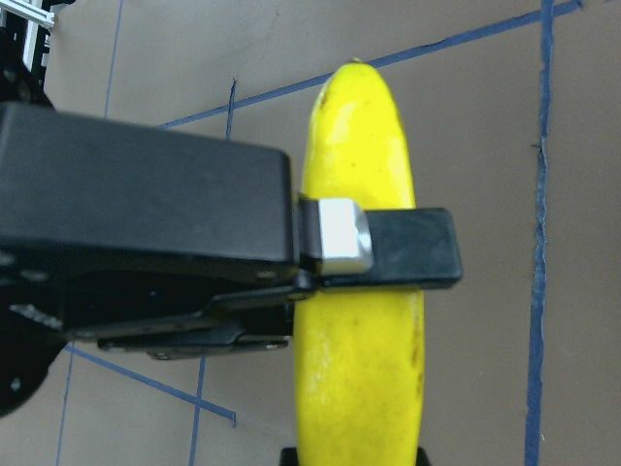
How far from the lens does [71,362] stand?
83.4 centimetres

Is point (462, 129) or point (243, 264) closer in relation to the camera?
point (243, 264)

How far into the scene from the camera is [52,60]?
1151 millimetres

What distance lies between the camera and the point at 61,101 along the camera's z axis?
1.066 meters

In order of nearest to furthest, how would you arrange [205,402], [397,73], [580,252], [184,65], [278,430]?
[580,252] < [397,73] < [278,430] < [205,402] < [184,65]

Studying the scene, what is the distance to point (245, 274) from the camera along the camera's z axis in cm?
9.9

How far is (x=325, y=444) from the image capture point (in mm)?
119

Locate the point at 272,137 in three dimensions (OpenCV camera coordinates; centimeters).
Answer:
(-4.9, -11.7, 55.7)

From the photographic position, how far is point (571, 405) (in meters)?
0.312

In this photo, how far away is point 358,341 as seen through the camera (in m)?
0.120

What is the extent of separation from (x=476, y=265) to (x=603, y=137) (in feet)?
0.426

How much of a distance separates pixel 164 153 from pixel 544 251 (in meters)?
0.320

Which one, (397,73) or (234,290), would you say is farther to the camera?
(397,73)

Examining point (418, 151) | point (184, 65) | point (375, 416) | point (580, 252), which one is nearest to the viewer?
point (375, 416)

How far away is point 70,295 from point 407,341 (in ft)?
0.281

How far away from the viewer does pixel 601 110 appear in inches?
12.81

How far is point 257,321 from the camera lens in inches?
5.76

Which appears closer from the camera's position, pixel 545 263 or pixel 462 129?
pixel 545 263

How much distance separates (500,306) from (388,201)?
0.263 meters

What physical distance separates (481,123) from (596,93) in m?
0.085

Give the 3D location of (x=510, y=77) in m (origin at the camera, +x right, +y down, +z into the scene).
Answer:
(0.165, -0.128, 0.372)

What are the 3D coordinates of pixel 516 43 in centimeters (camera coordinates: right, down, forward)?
(17.1, -15.7, 37.3)

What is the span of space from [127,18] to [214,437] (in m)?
0.792
